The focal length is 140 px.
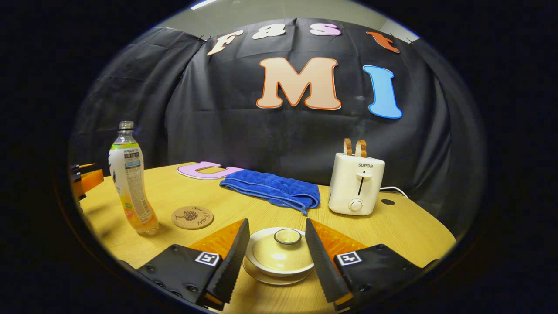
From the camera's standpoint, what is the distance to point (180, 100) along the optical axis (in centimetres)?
78.1

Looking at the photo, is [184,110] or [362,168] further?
[184,110]

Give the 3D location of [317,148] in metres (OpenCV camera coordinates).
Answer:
(0.172, -0.062, 0.602)

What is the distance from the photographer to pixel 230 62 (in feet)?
2.15

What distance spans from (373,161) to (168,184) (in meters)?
0.69

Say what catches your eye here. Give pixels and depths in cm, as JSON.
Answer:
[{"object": "glazed ceramic teacup", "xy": [279, 261], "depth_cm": 10.5}]

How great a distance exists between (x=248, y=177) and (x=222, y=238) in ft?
1.46

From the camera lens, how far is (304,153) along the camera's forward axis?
0.63 metres

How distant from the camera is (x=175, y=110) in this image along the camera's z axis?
783mm

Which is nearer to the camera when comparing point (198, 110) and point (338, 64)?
point (338, 64)

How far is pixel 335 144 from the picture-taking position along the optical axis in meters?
0.57

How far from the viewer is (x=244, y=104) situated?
0.68 m

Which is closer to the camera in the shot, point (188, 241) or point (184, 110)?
point (188, 241)

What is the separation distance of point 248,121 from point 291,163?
33.4 centimetres

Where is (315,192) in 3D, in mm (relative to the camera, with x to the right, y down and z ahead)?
(127, 125, 459)

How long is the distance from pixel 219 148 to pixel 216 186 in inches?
14.40

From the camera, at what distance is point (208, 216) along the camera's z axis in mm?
269

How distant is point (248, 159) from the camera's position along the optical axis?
73.4cm
